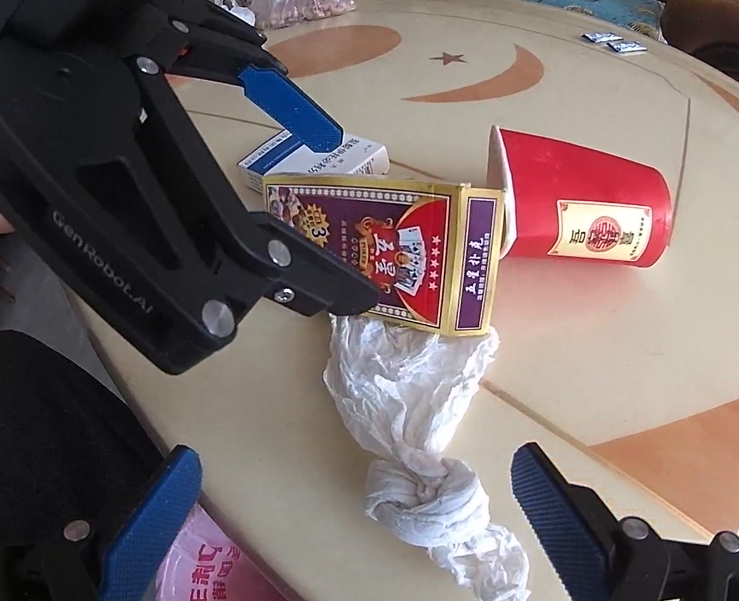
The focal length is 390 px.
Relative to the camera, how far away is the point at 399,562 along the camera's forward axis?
0.124m

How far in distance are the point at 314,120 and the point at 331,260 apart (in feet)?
0.320

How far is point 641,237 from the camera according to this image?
14.1cm

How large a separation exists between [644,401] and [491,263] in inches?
3.77

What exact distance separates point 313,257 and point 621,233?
129mm

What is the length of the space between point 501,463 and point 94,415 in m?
0.365

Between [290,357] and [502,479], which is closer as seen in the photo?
[502,479]

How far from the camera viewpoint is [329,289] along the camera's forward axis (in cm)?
10.9

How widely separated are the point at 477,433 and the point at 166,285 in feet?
0.426

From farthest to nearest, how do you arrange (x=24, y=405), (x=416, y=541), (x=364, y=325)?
(x=24, y=405) → (x=364, y=325) → (x=416, y=541)

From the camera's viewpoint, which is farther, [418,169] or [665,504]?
[418,169]

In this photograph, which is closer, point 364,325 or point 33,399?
point 364,325

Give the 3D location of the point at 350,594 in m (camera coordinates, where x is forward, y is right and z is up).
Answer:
(0.118, -0.006, -0.112)

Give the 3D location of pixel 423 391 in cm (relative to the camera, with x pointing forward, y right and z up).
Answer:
(15.1, 2.1, -3.6)

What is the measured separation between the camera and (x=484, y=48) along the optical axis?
35.7 centimetres

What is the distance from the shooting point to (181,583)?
30.1 centimetres

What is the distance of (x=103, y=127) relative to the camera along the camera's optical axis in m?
0.056

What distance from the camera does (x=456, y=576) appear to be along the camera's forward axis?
0.102m

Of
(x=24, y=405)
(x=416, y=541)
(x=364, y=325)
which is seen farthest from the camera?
(x=24, y=405)

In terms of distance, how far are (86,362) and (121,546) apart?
3.456ft

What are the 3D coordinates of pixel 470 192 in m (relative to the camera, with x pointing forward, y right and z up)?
(0.132, 0.036, 0.039)

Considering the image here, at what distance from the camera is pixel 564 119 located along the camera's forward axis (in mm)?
260

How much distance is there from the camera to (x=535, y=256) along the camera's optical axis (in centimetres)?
15.4
